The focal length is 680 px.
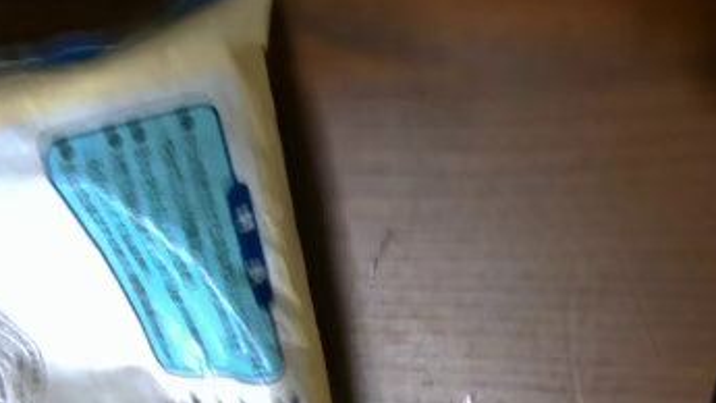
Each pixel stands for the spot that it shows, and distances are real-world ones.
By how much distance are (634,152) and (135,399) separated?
126 millimetres

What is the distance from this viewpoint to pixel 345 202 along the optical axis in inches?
6.30

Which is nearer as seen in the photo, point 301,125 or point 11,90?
point 11,90

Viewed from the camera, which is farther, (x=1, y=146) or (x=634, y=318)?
(x=634, y=318)

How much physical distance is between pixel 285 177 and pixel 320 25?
0.034 metres

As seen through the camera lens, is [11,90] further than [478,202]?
No

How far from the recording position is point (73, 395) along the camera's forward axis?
16.0cm

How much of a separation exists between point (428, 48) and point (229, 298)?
0.069m

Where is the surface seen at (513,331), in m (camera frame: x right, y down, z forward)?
(0.037, 0.031, 0.163)

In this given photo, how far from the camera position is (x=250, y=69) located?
5.50 inches

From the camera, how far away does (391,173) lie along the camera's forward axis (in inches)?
6.14

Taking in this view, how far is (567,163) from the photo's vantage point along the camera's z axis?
14.8 cm

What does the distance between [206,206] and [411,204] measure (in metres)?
0.048

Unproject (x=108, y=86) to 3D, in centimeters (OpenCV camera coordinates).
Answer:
(-4.9, -2.3, 13.1)

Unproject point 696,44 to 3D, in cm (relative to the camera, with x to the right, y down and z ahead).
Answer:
(6.8, -3.2, 13.6)

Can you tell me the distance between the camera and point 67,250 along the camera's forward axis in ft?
0.473

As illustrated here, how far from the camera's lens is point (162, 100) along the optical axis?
0.437 feet

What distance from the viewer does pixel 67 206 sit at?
139mm

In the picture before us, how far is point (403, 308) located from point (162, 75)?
7.9 centimetres

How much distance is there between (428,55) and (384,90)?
0.012m

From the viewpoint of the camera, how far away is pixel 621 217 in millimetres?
150
